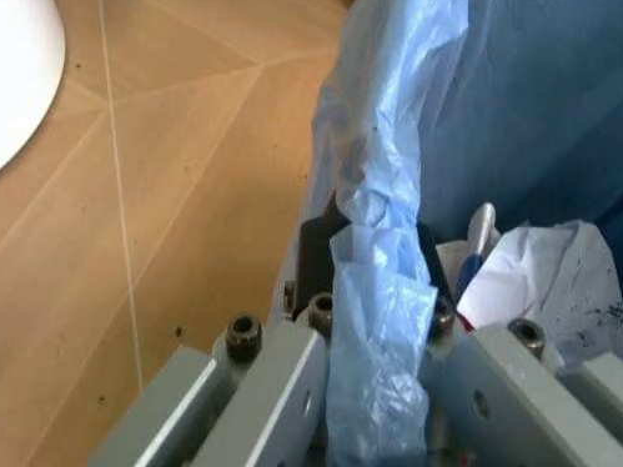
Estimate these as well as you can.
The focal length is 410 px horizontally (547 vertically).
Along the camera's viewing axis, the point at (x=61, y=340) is 41.6 centimetres out.
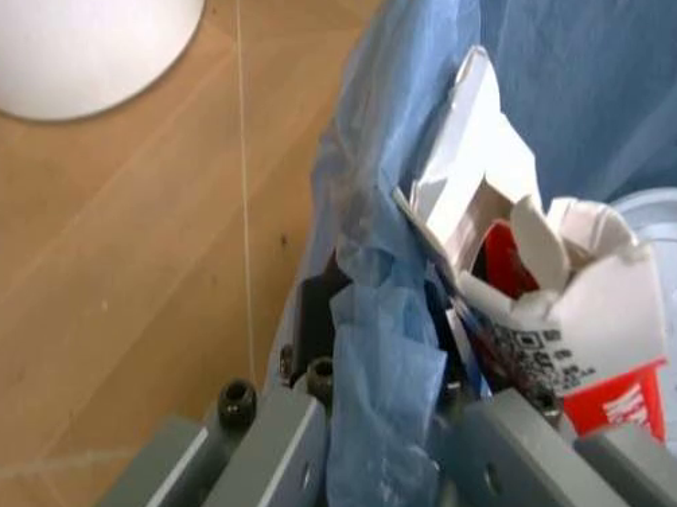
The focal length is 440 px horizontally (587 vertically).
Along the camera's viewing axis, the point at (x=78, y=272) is 46.5 centimetres out.
